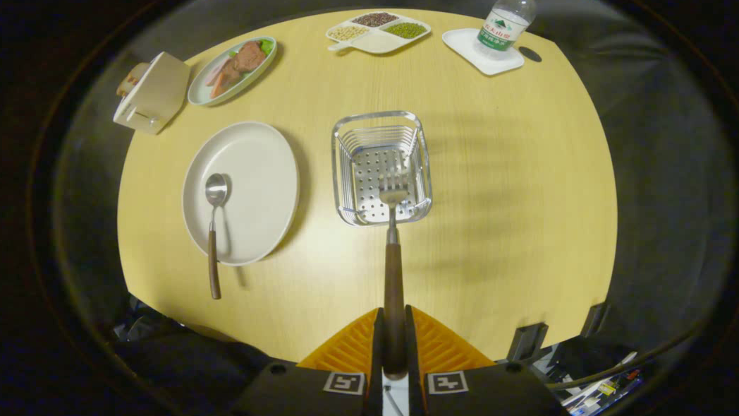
Operator: How far off is the surface at (572, 289) from whoever took this picture? Give it in centimetres.
Robot: 23.9 cm.
Operator: Where along the depth axis is the surface at (595, 191), counting from the camera? Give it in centimetres.
Robot: 25.2 cm.
Operator: From the viewpoint of this shot, is the surface at (220, 209) under 71 cm away? (Y/N)
Robot: Y.
Operator: what is distance of the surface at (551, 78) to the camera
Give it in centimetres.
Robot: 27.3 cm.
Operator: How far away does the surface at (468, 191) sit from the point where this was shot? Give it in centimetres.
Robot: 26.9 cm.
